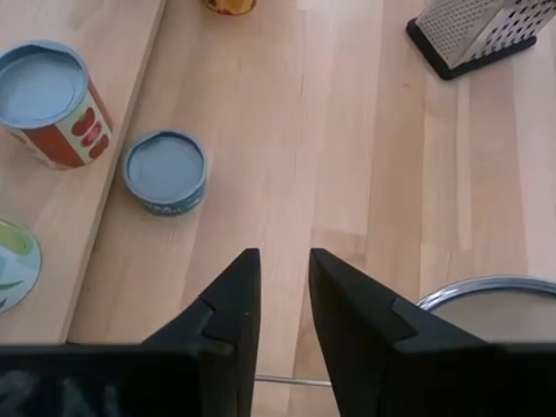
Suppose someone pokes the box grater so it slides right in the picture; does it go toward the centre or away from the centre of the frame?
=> Away from the centre.
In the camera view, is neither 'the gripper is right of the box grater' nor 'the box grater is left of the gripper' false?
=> No.
